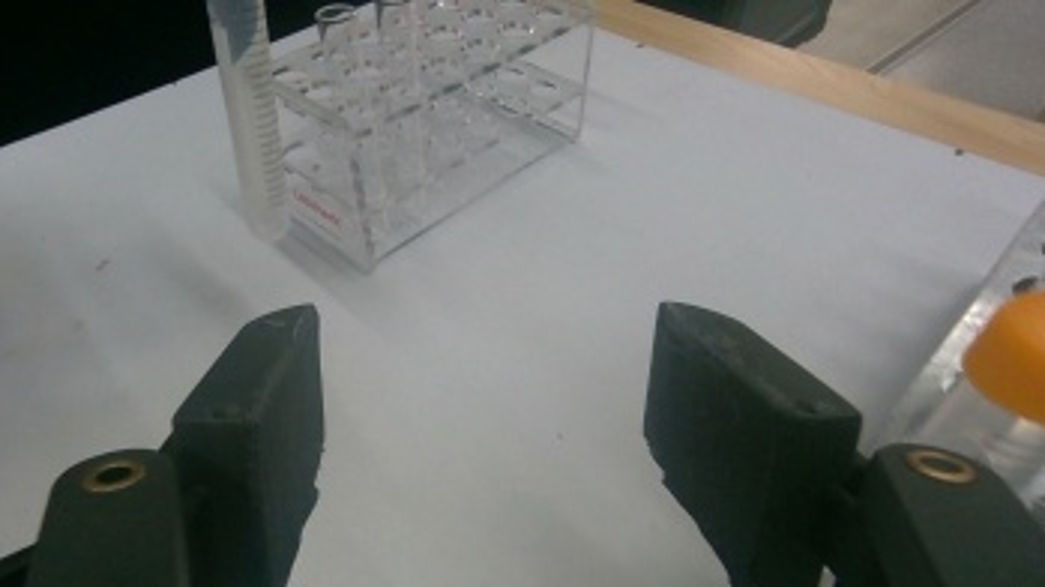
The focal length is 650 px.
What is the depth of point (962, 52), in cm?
183.6
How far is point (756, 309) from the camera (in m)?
0.274
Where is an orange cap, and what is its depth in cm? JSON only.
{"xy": [1019, 357], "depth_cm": 9.4}
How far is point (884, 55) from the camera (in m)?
1.844
